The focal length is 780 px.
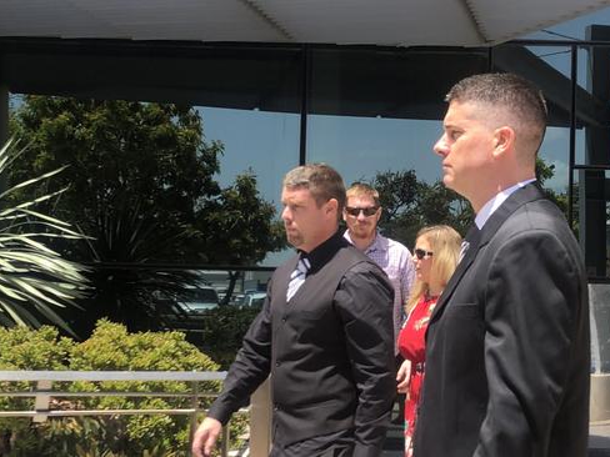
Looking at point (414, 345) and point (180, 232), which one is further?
point (180, 232)

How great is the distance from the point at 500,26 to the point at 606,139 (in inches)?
71.0

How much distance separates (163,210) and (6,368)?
3.65 meters

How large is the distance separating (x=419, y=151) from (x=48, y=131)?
12.1 ft

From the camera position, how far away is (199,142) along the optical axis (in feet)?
25.7

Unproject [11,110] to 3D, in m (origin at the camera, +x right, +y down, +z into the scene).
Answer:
(-2.93, -1.18, 7.97)

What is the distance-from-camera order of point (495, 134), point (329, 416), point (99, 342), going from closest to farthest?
1. point (495, 134)
2. point (329, 416)
3. point (99, 342)

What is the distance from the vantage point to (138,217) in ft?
25.7

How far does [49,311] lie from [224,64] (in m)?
3.20

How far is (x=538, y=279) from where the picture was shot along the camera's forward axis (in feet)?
4.31

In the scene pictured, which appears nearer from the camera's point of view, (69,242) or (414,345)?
(414,345)

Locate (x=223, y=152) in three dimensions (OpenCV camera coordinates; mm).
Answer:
(-813, -753, 7814)

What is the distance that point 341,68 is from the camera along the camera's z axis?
25.4 feet

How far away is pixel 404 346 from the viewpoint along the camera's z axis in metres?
3.23

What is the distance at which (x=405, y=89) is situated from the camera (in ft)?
25.1

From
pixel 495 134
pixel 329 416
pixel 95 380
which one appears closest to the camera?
pixel 495 134

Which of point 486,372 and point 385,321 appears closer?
point 486,372

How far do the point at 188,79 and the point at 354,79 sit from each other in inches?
66.0

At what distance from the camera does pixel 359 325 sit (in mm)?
2270

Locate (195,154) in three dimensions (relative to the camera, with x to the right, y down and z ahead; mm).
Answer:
(-1087, -740, 7827)

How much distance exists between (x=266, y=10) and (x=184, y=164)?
1.93 m

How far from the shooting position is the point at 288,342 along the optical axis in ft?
7.78

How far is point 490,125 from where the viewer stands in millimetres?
1515
